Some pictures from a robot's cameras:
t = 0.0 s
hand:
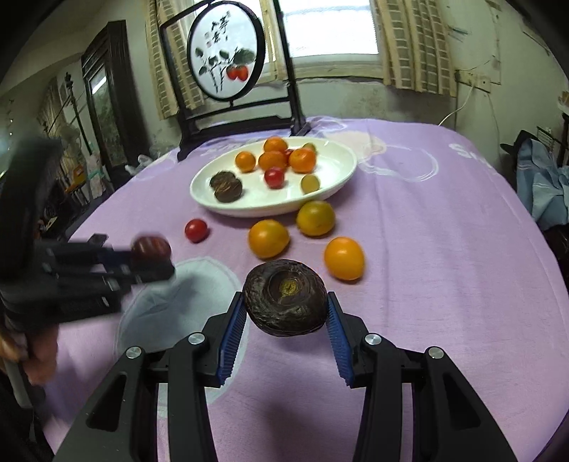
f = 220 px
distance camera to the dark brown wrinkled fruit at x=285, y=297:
10.8 cm.
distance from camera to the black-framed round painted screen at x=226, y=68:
40.0 cm.
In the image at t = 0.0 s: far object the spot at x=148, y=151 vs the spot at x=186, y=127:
The spot at x=148, y=151.
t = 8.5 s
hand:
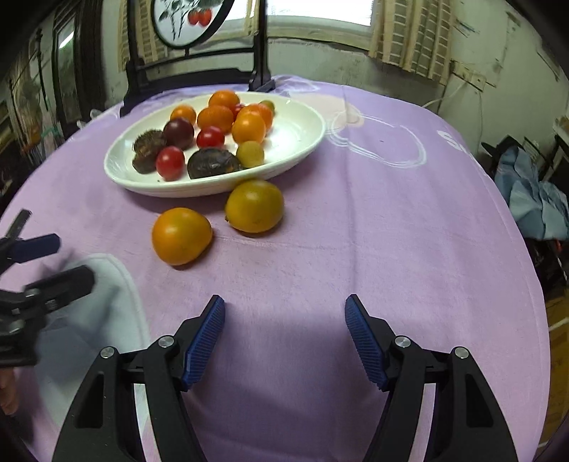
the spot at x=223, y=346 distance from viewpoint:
10.9 cm.
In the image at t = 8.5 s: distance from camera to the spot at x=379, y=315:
12.2 cm.
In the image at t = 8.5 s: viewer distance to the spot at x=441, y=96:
64.6 cm.
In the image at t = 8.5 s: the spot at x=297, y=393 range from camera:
9.5 cm.
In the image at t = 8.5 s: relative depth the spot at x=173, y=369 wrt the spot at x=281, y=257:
-8.5 cm.
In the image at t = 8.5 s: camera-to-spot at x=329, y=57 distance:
69.3 cm.
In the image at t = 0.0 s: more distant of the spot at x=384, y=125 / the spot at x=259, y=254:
The spot at x=384, y=125.
